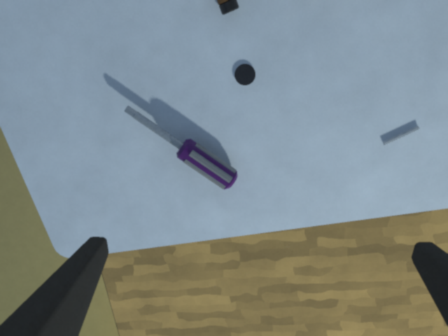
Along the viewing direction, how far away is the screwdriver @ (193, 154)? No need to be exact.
The camera is separated from the screwdriver @ (193, 154) by 34 cm.
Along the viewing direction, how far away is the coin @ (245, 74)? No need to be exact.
The camera is separated from the coin @ (245, 74) by 33 cm.
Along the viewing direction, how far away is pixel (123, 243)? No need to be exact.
The camera is separated from pixel (123, 243) by 41 cm.
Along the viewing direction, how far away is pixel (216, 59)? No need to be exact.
The camera is separated from pixel (216, 59) by 33 cm.
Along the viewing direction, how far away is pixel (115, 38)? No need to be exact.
The camera is separated from pixel (115, 38) by 32 cm.
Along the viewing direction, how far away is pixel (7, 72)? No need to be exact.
The camera is separated from pixel (7, 72) by 34 cm.
